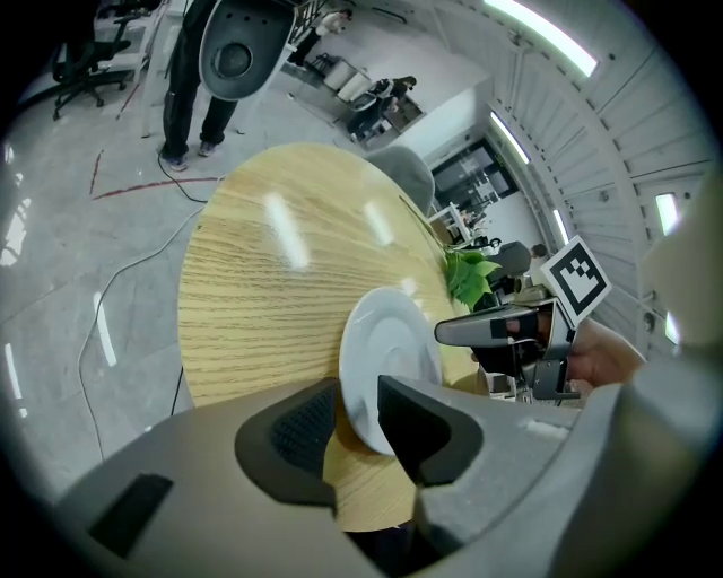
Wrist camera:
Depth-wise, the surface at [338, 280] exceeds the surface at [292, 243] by 2 cm.
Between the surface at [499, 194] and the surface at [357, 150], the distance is 435 cm.
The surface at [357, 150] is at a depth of 245 cm.
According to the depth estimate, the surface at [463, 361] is 29 cm from the camera.
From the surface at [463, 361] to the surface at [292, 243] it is 36 cm.
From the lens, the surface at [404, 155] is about 52 cm away.
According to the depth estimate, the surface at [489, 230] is 410 cm from the camera.
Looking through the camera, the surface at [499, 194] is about 376 cm away.
